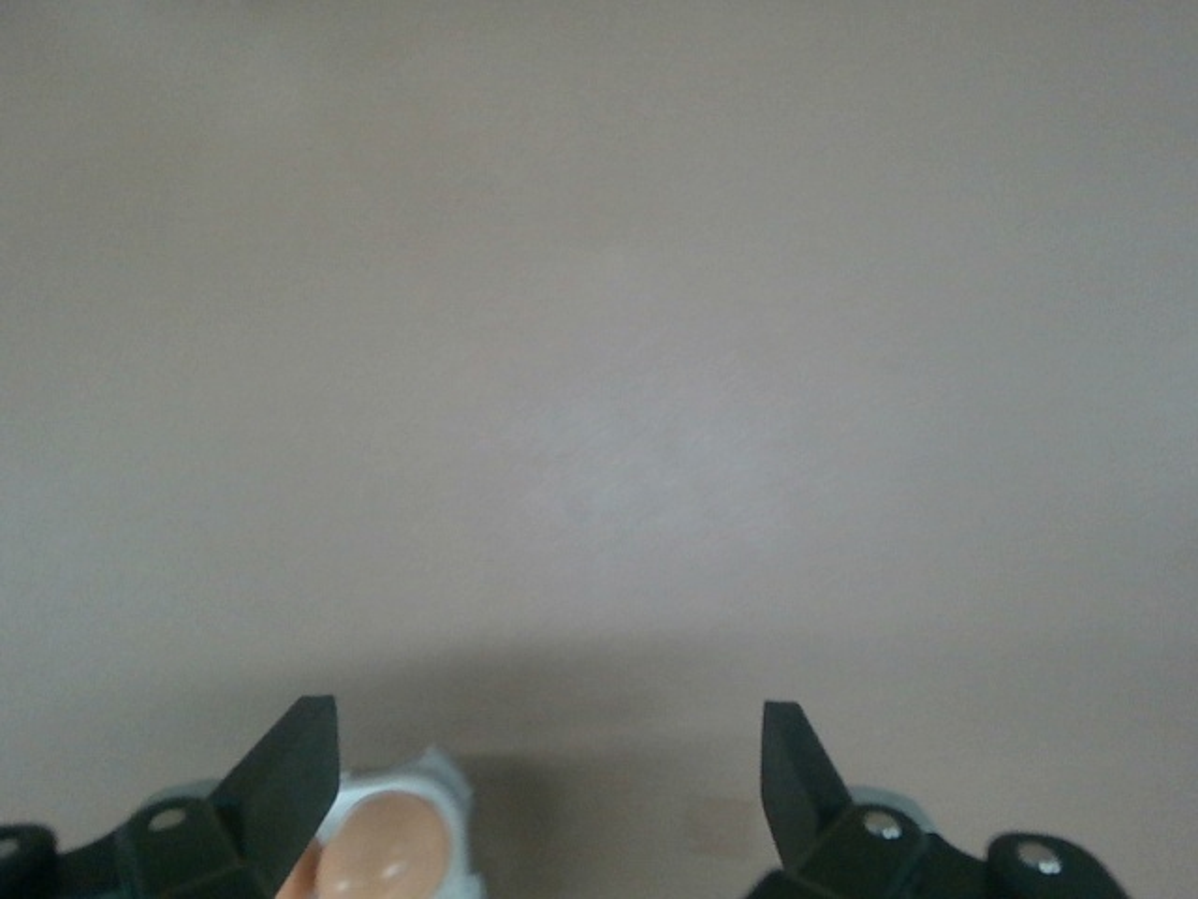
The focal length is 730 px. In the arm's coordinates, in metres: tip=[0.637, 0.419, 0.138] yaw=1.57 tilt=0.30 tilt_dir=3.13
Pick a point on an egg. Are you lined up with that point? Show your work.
Egg: at (388, 851)
Where the gripper would land: (574, 655)
Offset right in the picture ≈ -0.065 m
Offset up in the picture ≈ -0.062 m
Picture right, in the arm's axes = (cos(yaw), sin(yaw)) = (cos(1.57), sin(1.57)) = (0.001, 1.000)
Picture up, in the arm's axes = (-sin(yaw), cos(yaw)) = (-1.000, 0.001)
Move = offset right × picture right + offset up × picture up = -0.065 × (0.001, 1.000) + (-0.062) × (-1.000, 0.001) = (0.062, -0.065) m
Goal = tip + move = (0.637, 0.419) + (0.062, -0.065) = (0.699, 0.354) m
Distance to move = √(0.062² + (-0.065)²) = 0.090 m
Lined up (within 0.02 m)? 0.090 ≥ 0.02, so no
